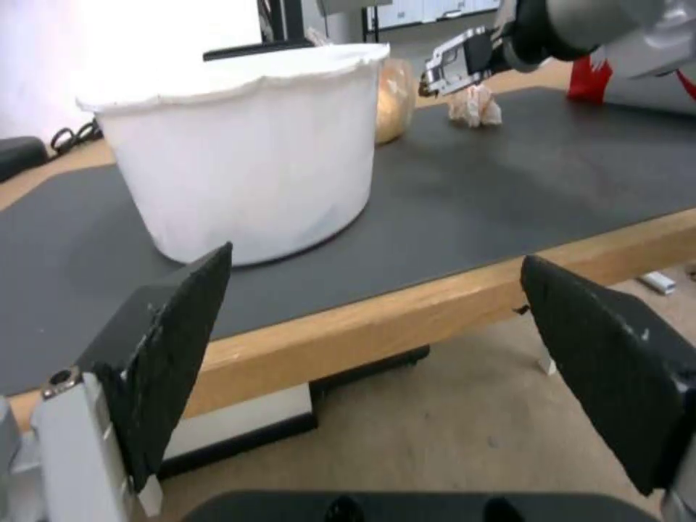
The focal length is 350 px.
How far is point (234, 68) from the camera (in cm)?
36.8
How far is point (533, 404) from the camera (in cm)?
109.7
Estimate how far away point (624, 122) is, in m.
0.40
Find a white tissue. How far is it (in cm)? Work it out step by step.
Pixel: (475, 107)
Edge pixels: (448, 109), (497, 103)
Size in the image = √((497 − 448)² + (109 − 103)²) = 49 px
True size ≈ 6.6 cm
Distance = focal length × true size ÷ size in the image = 350 × 6.6 ÷ 49 = 47.1 cm
